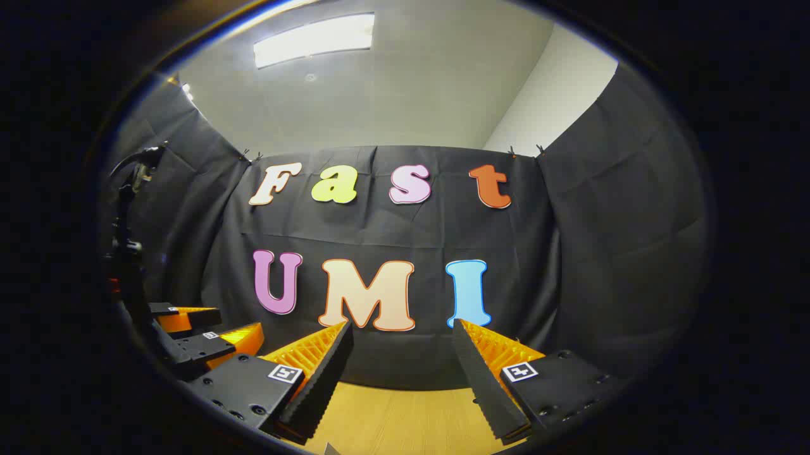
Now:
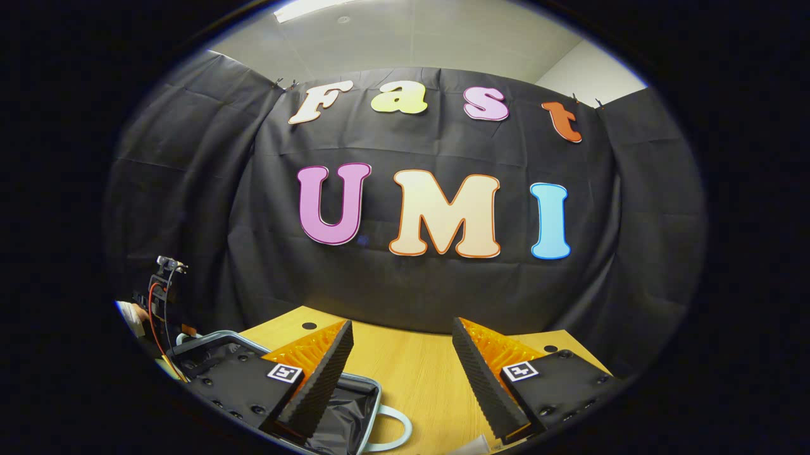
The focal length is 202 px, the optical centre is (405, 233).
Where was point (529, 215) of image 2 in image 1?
[445, 292]
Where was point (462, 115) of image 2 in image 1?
[386, 201]
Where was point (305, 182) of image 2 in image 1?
[258, 262]
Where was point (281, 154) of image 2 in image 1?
[242, 233]
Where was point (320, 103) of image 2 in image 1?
[274, 187]
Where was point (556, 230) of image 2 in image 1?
[474, 302]
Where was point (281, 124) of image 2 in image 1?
[244, 202]
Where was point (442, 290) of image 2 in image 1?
[365, 358]
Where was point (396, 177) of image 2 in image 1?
[324, 265]
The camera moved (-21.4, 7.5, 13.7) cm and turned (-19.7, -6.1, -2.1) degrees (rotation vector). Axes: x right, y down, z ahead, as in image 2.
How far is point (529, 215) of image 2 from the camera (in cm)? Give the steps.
In image 1: (445, 292)
Lens distortion: too large to triangulate
Estimated depth ≈ 61.5 cm
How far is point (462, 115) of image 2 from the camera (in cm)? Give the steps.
In image 1: (386, 201)
Lens distortion: too large to triangulate
Estimated depth ≈ 66.0 cm
